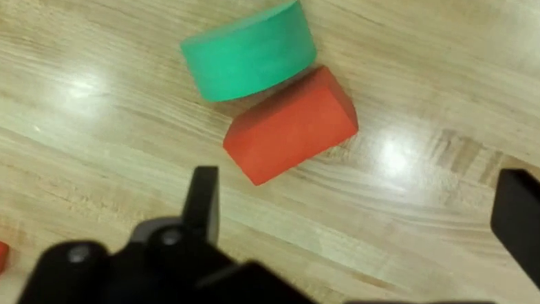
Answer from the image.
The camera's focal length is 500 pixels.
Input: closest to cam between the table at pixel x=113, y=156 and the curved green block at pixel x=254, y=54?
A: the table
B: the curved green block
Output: B: the curved green block
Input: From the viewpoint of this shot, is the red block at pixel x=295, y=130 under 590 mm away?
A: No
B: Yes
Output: B: Yes
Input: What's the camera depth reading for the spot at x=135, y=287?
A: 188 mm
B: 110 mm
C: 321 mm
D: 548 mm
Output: B: 110 mm
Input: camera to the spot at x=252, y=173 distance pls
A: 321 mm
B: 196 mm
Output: A: 321 mm
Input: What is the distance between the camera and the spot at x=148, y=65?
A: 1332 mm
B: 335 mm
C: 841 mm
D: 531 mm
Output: B: 335 mm
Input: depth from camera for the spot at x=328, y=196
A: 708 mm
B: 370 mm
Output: B: 370 mm
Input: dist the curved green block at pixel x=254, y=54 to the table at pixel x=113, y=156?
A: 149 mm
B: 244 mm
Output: A: 149 mm
